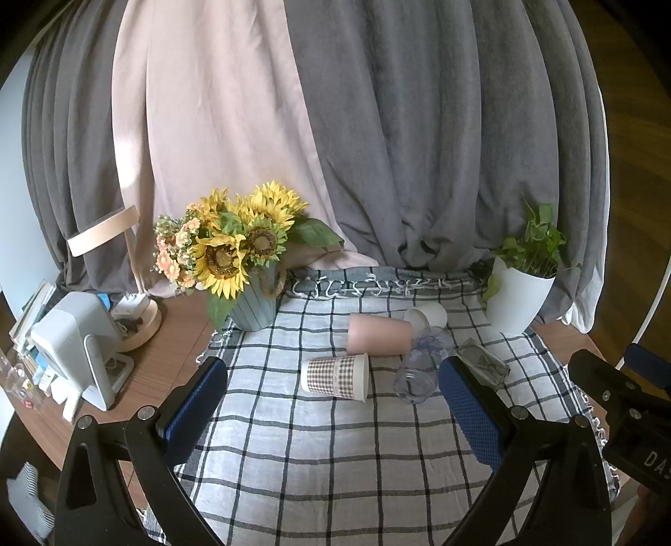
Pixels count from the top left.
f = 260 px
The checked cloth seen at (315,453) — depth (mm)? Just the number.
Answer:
267
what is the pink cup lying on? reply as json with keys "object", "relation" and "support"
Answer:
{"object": "pink cup", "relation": "on", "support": "checked cloth"}
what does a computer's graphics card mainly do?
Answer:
it mainly renders the images and video that get shown on the screen.
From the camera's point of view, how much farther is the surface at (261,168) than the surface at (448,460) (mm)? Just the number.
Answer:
236
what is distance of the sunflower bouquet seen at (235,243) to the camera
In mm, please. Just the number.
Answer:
286
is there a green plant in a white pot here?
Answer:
yes, on the right side
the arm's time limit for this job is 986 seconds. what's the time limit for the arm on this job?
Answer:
the time limit is 986 seconds.
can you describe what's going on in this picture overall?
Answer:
a table in front of grey and pale pink curtains is set with a checked cloth, with a few cups and clear containers lying in the middle. there are sunflowers on the left, a leafy plant in a white pot on the right, and a lamp and some white items at the far left. dark gripper parts with blue pads reach in from the bottom corners.
